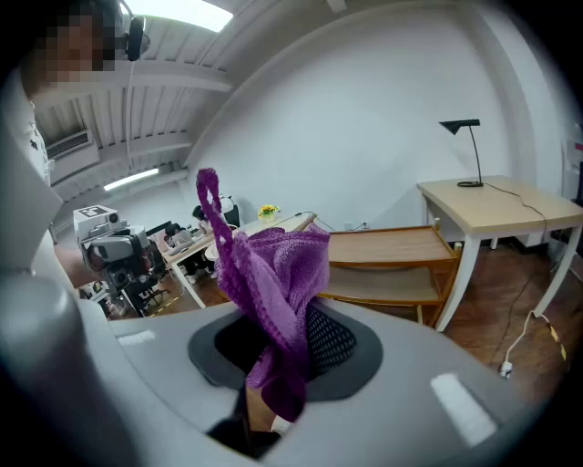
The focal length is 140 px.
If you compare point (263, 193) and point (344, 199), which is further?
point (263, 193)

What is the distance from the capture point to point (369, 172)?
112.9 centimetres

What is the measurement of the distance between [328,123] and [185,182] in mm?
4022

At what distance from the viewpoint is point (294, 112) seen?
3.920 ft

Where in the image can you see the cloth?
(273, 273)

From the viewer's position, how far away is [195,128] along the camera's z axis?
2024 mm

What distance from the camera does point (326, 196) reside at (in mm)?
1472

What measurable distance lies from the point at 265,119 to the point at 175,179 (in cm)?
329.0

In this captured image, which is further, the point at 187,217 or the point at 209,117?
the point at 187,217

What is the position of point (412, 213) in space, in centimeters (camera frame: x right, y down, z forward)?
(112.9, -16.6, 104.7)

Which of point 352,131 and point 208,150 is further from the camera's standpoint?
point 208,150

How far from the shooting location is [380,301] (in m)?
0.505

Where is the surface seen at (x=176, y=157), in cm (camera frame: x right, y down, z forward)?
(-315.5, -202.0, 281.1)

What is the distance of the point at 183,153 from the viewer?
8.669 feet

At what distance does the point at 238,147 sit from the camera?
179.4cm

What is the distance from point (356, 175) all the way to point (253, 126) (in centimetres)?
143.3

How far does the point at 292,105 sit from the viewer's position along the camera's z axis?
1162mm

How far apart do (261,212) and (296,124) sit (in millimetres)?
1017
